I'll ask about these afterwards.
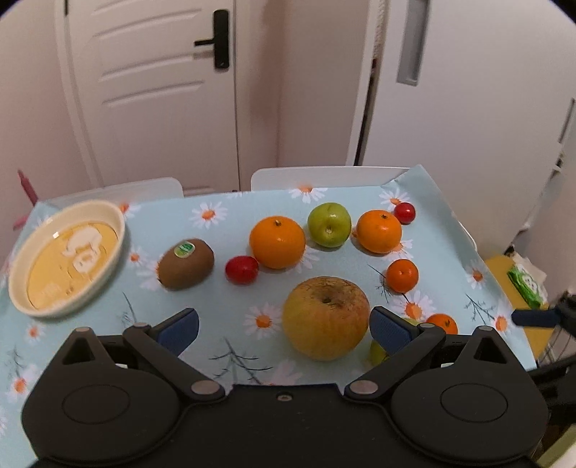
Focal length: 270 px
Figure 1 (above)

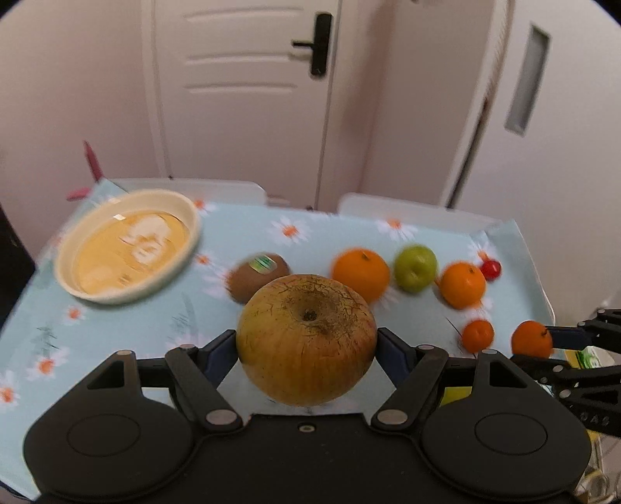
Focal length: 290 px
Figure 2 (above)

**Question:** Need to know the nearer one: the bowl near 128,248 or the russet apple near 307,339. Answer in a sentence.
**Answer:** The nearer one is the russet apple.

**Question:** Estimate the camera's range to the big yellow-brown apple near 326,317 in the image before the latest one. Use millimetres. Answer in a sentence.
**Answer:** The depth is 193 mm.

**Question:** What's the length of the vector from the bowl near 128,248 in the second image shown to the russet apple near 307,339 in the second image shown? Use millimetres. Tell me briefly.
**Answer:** About 316 mm.

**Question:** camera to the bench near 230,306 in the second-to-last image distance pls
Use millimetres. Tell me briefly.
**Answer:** Estimated at 264 mm.

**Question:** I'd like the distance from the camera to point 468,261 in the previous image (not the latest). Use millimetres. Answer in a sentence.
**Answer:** The depth is 303 mm.

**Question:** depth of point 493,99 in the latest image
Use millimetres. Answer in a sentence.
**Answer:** Its depth is about 316 mm.

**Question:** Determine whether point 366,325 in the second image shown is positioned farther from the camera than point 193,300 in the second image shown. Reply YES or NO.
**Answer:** NO

